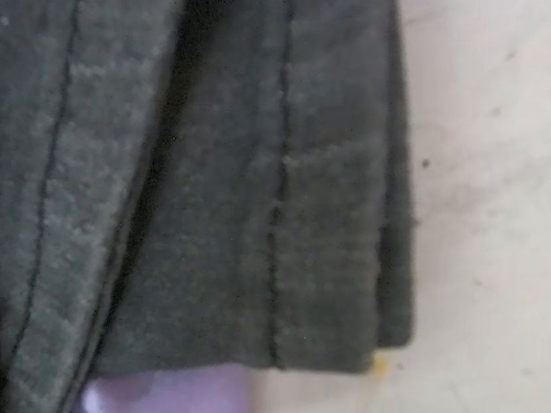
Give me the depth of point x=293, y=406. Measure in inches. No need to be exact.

Approximately 4in.

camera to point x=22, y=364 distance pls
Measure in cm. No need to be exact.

About 7cm.

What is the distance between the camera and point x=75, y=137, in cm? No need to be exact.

About 6cm.

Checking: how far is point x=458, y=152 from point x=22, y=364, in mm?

Approximately 84mm.

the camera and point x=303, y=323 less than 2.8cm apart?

No

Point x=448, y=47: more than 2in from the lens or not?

Yes

